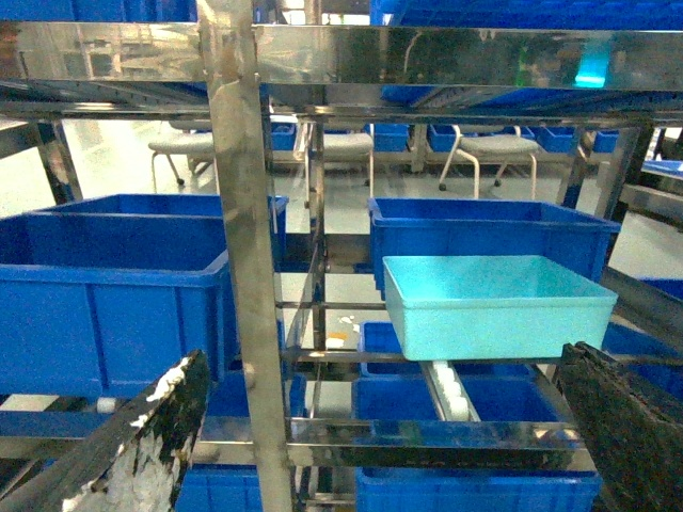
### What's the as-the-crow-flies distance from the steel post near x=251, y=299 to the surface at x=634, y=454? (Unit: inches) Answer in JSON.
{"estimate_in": 13.9}

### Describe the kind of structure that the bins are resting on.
a metal rack

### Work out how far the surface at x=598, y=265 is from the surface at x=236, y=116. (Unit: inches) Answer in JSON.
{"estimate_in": 29.8}

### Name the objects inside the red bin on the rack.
There's no red bin; the bins are blue and turquoise.

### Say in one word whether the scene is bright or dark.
Bright

